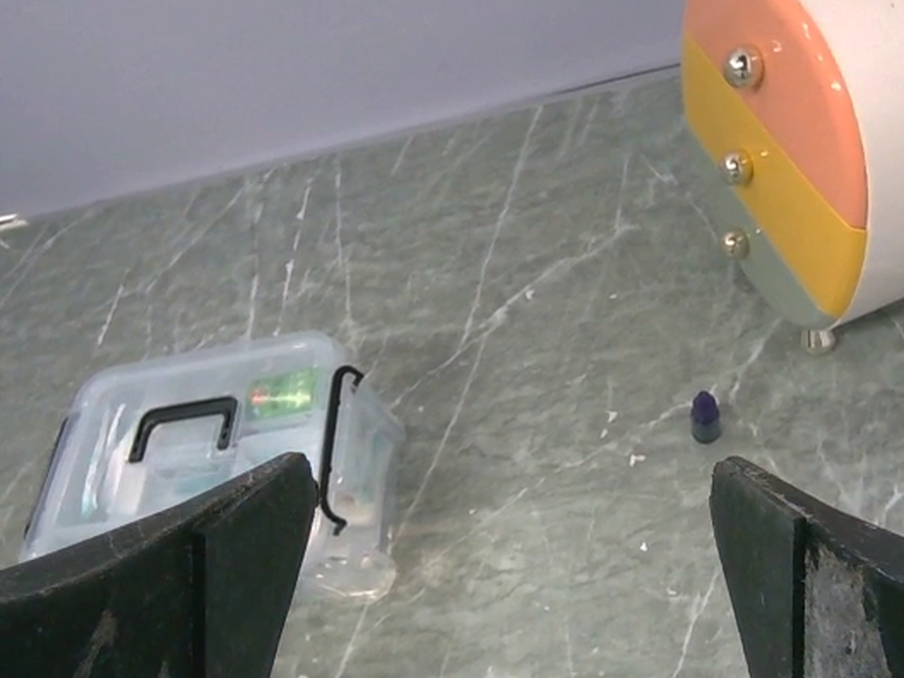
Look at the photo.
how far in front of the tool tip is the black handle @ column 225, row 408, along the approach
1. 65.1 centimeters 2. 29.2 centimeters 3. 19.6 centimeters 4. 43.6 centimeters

3.

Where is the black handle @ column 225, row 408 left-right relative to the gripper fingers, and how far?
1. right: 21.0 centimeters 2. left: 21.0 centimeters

2.

